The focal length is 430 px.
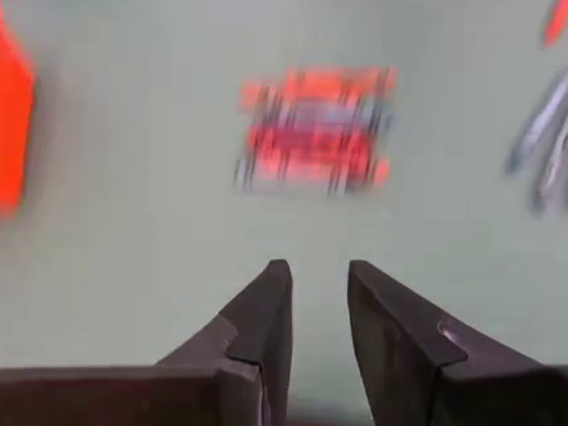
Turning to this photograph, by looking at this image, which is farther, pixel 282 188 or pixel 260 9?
pixel 260 9

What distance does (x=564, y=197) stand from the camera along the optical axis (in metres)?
0.28

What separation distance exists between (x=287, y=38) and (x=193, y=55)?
0.08 metres

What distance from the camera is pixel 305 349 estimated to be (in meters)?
0.27

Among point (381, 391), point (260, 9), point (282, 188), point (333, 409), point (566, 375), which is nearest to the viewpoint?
point (566, 375)

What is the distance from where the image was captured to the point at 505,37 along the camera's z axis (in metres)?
0.32

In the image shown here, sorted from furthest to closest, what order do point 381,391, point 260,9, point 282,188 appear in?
point 260,9, point 282,188, point 381,391

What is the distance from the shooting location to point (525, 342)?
0.836 feet

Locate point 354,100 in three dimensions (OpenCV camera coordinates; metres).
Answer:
(0.050, -0.081, 0.306)

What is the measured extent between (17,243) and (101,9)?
209mm

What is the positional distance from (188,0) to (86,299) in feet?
0.83

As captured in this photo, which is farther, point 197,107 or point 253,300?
point 197,107

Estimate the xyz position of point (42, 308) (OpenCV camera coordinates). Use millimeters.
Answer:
(-164, 65, 287)

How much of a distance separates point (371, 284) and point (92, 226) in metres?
0.26

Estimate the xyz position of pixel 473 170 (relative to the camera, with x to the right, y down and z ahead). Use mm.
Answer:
(130, -29, 291)

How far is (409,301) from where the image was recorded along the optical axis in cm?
8.1

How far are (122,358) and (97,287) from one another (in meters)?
0.05

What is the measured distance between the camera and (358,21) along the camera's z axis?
0.34 meters

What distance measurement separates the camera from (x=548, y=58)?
0.31 metres

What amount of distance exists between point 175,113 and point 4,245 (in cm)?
15.6

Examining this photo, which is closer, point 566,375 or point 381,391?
point 566,375

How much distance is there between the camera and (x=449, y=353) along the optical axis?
62mm

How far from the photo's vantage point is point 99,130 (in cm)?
32.6
